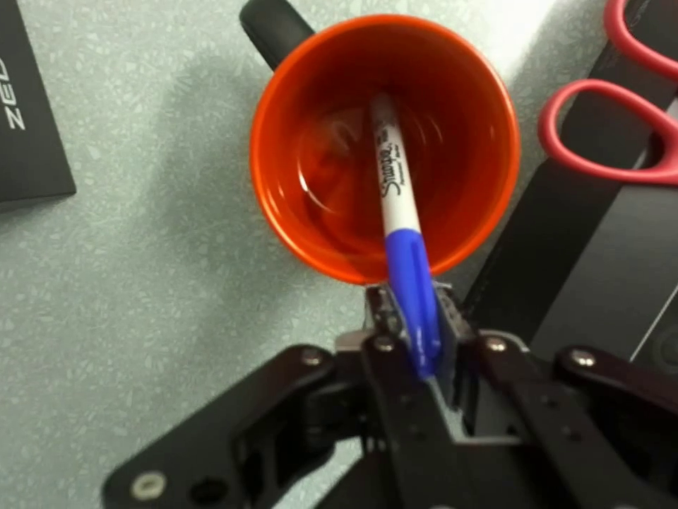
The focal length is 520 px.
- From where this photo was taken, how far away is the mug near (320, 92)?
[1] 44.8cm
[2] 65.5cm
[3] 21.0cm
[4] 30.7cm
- [3] 21.0cm
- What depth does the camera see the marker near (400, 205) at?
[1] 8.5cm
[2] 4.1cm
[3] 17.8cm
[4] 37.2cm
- [3] 17.8cm
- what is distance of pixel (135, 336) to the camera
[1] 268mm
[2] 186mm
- [1] 268mm
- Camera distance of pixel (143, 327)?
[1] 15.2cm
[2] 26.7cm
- [2] 26.7cm
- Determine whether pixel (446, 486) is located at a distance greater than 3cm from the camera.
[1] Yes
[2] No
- [1] Yes
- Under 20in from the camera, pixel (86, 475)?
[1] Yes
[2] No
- [1] Yes
